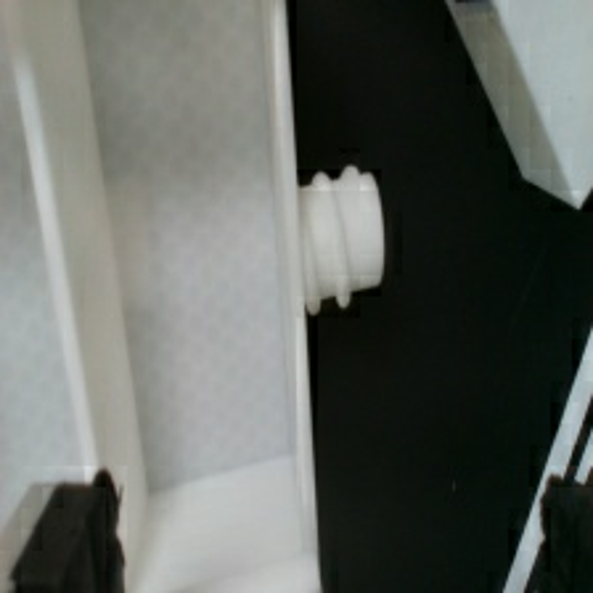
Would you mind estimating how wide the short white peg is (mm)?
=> 24 millimetres.
